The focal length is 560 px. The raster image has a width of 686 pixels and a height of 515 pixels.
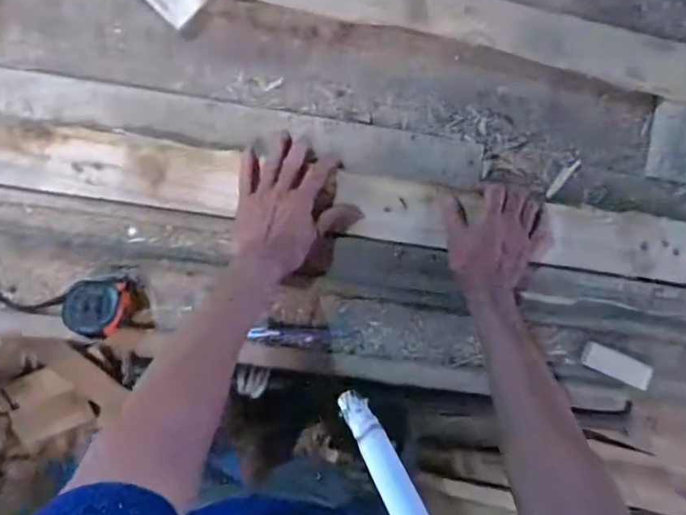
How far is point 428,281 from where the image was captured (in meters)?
0.671

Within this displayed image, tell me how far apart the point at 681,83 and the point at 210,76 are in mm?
599

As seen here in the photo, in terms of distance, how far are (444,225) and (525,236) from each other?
3.78 inches

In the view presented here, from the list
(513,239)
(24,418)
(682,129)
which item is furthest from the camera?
(24,418)

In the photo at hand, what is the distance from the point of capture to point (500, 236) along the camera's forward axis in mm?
646

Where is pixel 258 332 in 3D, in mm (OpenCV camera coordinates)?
(-98, 87, 663)

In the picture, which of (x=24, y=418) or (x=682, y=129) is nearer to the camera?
(x=682, y=129)

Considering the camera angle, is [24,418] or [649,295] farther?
[24,418]

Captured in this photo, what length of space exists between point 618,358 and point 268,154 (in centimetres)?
50.0

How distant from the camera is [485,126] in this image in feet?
2.356

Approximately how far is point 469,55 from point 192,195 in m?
0.383

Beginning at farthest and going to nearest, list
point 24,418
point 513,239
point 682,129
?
point 24,418 > point 682,129 > point 513,239

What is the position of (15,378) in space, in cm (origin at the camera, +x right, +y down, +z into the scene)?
(-73.7, 27.1, 130.1)

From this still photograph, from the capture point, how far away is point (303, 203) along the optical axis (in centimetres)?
64.6

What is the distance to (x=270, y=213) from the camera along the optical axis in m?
0.626

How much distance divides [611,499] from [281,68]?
0.584 meters

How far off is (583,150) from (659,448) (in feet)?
1.764

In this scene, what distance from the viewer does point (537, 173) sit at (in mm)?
715

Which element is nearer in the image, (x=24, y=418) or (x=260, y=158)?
(x=260, y=158)

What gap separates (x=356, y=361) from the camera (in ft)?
2.258

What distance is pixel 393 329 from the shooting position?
0.690 metres

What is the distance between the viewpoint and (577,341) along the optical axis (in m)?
0.699

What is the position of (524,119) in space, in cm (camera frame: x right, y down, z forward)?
(23.4, -17.7, 71.0)
